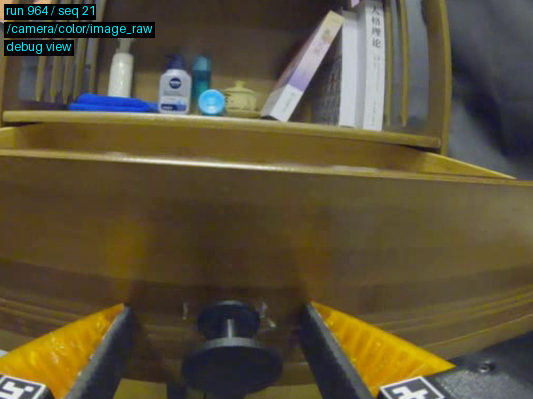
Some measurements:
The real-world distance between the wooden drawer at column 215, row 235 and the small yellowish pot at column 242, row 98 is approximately 0.514 meters.
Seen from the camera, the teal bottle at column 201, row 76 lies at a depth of 0.608 meters.
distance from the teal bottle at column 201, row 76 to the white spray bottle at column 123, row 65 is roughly 0.158 meters
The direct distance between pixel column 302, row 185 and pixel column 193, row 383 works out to 0.092 meters.
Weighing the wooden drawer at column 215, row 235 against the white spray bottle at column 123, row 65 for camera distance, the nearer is the wooden drawer.
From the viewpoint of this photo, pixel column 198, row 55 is 0.622 meters away.
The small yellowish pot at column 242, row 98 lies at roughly 0.585 meters from the camera.
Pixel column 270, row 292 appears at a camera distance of 0.136 meters.
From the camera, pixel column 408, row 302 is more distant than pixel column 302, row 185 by 0.031 meters.
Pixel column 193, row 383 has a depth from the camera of 0.103 meters.
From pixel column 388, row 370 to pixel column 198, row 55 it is 0.689 meters.
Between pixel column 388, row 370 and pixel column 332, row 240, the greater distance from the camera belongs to pixel column 332, row 240.
